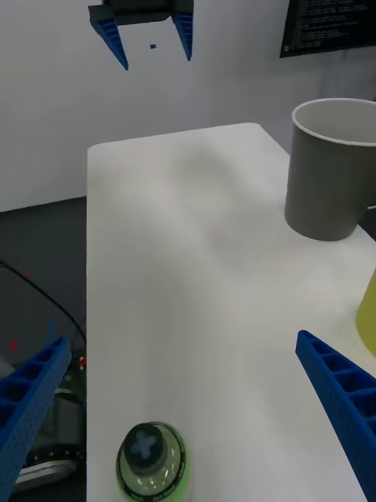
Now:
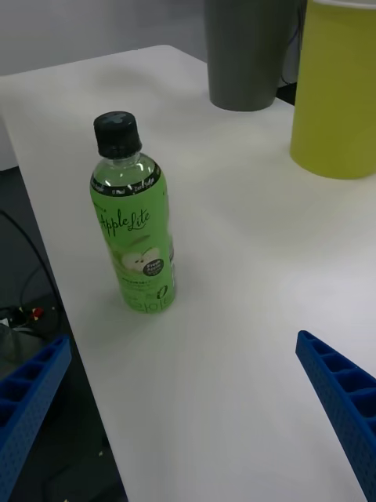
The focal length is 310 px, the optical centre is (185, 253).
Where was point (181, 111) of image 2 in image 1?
[251, 227]
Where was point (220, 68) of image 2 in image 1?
[299, 198]
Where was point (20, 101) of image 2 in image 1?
[104, 181]
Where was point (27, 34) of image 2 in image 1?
[130, 83]
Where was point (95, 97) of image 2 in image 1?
[172, 188]
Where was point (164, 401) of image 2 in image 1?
out of view
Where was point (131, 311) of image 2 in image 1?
out of view
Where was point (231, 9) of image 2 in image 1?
[320, 157]
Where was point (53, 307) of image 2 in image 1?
hidden
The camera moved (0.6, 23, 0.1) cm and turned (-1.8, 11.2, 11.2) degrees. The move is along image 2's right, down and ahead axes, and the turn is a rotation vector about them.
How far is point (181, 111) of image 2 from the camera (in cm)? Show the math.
Same point in image 1: (251, 227)
Lens distortion: small
Without the rotation = (251, 227) rotated by (1.8, -11.2, -11.2) degrees = (183, 212)
Disparity in y = 212 − 111 = 101 px
Pixels from centre = 212 − 253 = -41 px
Depth = (focal length × move down − pixels from centre × move ahead) ÷ disparity = (310 × 23 − (-41) × 0.1) ÷ 101 = (7130 − (-4.1)) ÷ 101 = 7134.1 ÷ 101 = 70.6 cm
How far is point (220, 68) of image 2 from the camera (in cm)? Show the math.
Same point in image 1: (299, 198)
Lens distortion: small
Without the rotation = (299, 198) rotated by (1.8, -11.2, -11.2) degrees = (222, 176)
Disparity in y = 176 − 68 = 108 px
Pixels from centre = 176 − 253 = -77 px
Depth = (focal length × move down − pixels from centre × move ahead) ÷ disparity = (310 × 23 − (-77) × 0.1) ÷ 108 = (7130 − (-7.7)) ÷ 108 = 7137.7 ÷ 108 = 66.1 cm
